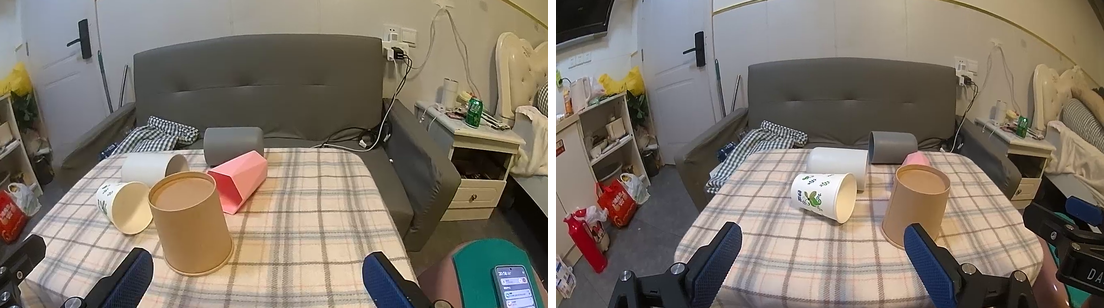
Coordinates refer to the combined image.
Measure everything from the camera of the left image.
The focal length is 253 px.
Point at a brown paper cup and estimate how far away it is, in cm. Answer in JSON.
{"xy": [190, 225], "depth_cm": 22.8}
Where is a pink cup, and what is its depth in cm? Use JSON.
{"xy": [239, 180], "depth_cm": 32.6}
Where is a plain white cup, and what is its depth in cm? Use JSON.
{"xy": [153, 167], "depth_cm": 34.9}
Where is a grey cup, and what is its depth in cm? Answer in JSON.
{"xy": [233, 145], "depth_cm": 42.7}
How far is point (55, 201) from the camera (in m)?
1.30
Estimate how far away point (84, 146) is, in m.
0.85
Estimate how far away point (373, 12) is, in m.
0.85
